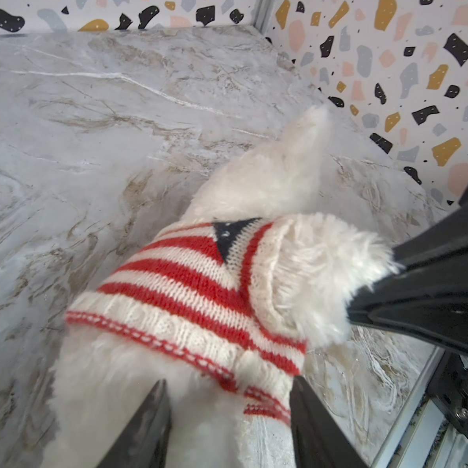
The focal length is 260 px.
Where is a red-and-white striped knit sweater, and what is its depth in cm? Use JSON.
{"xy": [185, 299], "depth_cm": 10.9}
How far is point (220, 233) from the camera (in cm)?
12.6
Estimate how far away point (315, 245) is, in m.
0.099
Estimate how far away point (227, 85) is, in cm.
50.8
